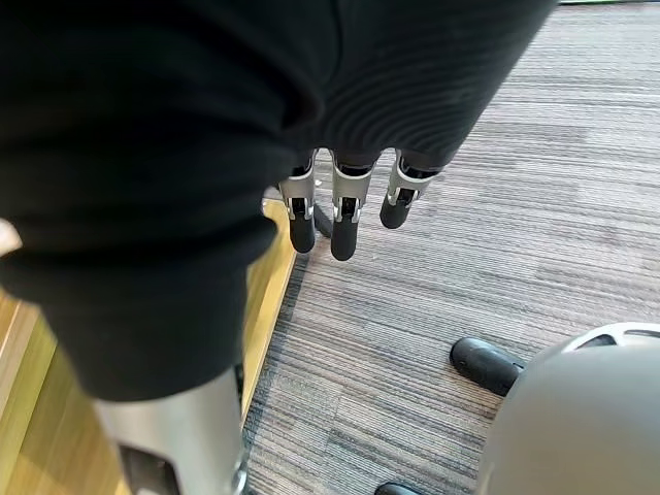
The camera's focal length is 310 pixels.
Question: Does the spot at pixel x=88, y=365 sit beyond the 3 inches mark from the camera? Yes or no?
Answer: No.

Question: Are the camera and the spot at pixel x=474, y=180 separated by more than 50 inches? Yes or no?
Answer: No.

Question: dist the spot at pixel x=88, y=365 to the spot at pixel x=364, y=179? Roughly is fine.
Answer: Approximately 4 inches.

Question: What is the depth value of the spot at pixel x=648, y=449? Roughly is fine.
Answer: Approximately 6 inches.

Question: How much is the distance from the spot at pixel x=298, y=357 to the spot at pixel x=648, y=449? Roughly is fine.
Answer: Approximately 21 inches.

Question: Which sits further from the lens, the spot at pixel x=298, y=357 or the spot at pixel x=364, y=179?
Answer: The spot at pixel x=298, y=357.

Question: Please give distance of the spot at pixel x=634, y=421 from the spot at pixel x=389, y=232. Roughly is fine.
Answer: Approximately 19 inches.

